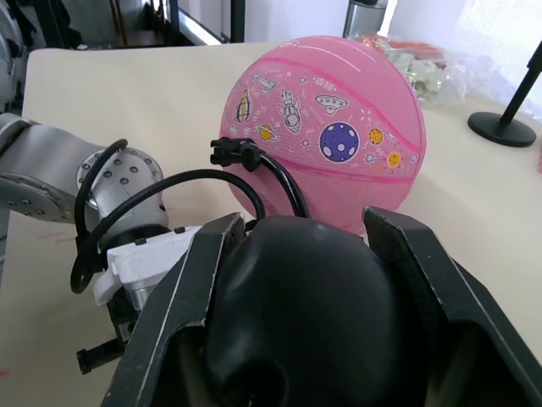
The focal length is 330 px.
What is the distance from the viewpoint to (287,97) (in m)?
0.22

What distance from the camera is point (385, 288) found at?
0.06 meters

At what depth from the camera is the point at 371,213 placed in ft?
0.29

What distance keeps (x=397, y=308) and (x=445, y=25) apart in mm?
921

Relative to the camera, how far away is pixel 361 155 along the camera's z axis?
0.22 metres

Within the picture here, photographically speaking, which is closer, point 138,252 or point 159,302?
point 159,302

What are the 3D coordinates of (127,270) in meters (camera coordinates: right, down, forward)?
(-0.071, 0.034, 0.160)

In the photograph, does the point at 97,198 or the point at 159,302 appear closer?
the point at 159,302

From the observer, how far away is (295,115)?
21.8cm

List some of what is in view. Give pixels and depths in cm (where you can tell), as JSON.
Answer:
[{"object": "black fitting", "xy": [235, 153], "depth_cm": 20.5}, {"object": "ball", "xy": [326, 140], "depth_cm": 21.5}, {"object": "T-handle", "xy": [296, 340]}]

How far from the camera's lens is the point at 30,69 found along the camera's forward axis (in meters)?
0.58

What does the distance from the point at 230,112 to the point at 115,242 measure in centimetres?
12.4

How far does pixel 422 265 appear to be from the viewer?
0.06m

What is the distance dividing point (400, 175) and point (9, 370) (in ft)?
0.96

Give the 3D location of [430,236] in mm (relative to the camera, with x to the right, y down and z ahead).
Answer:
(34, 7, 70)

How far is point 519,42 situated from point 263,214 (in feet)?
2.43

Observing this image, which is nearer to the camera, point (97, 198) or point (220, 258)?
point (220, 258)

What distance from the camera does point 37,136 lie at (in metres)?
0.23
